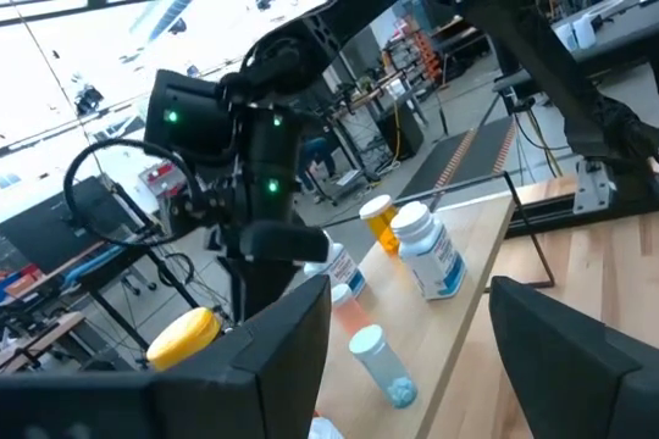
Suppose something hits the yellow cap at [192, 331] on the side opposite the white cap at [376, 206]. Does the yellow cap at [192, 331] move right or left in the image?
right
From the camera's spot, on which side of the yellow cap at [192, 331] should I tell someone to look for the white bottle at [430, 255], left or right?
right
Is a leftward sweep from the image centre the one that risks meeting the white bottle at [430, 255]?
no
